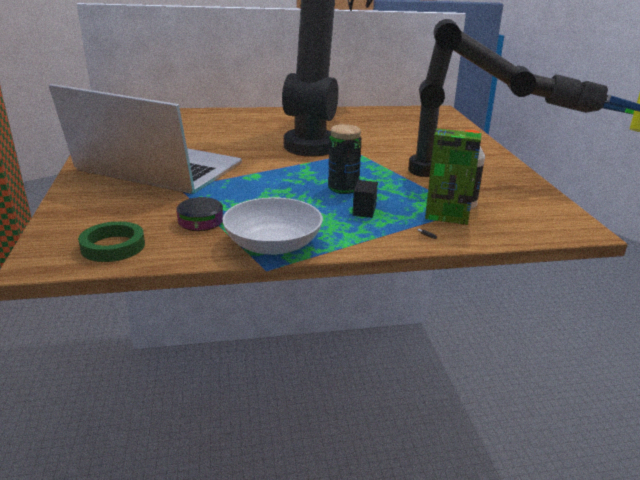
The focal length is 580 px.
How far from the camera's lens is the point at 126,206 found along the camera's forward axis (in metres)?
1.189

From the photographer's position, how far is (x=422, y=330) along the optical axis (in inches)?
91.33

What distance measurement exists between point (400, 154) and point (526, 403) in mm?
1037

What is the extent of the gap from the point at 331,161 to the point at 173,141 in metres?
0.322

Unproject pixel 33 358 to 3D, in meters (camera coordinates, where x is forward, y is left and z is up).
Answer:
(2.151, 1.019, -0.422)

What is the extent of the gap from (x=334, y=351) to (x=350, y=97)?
0.937 metres

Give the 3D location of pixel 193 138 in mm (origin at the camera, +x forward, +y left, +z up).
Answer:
(1565, 332, 268)

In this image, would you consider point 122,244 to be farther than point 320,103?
No

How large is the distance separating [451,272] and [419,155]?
1.456 m

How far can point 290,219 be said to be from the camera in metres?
1.110

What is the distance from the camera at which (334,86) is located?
144.3 centimetres

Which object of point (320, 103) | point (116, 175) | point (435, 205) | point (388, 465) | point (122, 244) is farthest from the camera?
point (388, 465)

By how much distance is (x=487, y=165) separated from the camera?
4.744 ft

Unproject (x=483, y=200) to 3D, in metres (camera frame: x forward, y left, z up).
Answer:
(1.255, -0.357, 0.086)

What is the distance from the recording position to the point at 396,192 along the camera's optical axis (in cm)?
128.1

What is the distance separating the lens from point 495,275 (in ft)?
8.861

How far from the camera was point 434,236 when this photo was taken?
3.564ft

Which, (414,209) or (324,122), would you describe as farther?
(324,122)

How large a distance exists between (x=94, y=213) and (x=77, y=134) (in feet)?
0.746

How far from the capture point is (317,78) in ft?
4.631

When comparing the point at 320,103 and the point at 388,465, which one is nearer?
the point at 320,103

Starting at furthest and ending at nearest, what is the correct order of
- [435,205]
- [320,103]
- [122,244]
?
1. [320,103]
2. [435,205]
3. [122,244]

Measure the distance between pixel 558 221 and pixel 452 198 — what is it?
9.37 inches
